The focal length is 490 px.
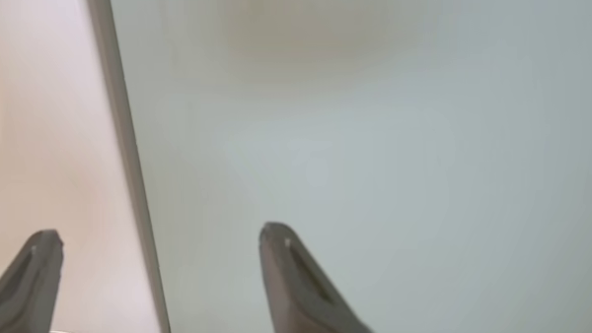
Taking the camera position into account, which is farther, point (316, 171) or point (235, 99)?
point (316, 171)

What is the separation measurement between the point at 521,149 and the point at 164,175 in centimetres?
22.8

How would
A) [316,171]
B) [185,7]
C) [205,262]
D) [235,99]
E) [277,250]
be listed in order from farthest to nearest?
1. [205,262]
2. [316,171]
3. [235,99]
4. [185,7]
5. [277,250]

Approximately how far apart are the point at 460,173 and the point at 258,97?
145 mm

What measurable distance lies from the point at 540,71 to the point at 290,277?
0.27 m

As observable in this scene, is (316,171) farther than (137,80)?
Yes

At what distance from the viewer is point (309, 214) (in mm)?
361

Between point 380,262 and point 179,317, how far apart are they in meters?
0.18

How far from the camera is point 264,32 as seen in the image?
27.6 centimetres

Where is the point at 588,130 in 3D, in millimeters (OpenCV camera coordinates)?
(172, -21, 339)

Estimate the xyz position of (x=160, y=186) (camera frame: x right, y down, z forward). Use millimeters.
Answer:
(-95, 15, 334)

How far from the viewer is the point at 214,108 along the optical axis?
0.988 feet

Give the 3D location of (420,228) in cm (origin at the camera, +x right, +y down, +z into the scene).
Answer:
(8.6, 4.5, 37.8)

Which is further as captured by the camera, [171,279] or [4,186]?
[171,279]

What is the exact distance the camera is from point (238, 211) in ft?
1.16

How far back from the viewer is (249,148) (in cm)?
32.1

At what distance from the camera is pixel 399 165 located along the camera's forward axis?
13.44 inches

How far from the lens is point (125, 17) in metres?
0.26

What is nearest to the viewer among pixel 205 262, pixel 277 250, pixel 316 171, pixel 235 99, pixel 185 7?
pixel 277 250

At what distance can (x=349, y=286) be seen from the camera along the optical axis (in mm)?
413

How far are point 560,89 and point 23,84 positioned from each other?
0.32 metres

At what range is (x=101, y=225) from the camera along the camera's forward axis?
1.157ft

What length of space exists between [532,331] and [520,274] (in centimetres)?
8.1
